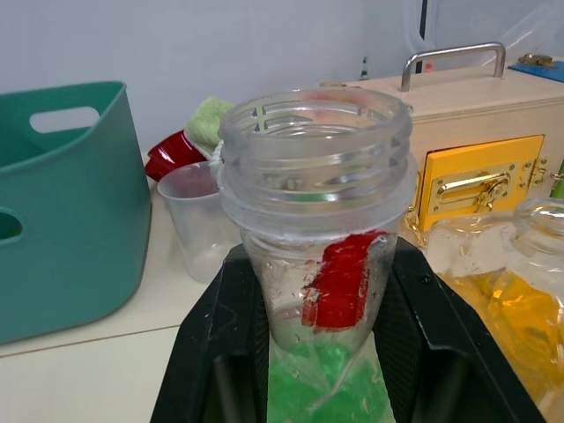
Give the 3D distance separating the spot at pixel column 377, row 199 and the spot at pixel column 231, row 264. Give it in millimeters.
33 mm
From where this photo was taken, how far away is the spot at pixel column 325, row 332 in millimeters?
70 mm
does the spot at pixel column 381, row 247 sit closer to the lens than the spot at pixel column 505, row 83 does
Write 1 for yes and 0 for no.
1
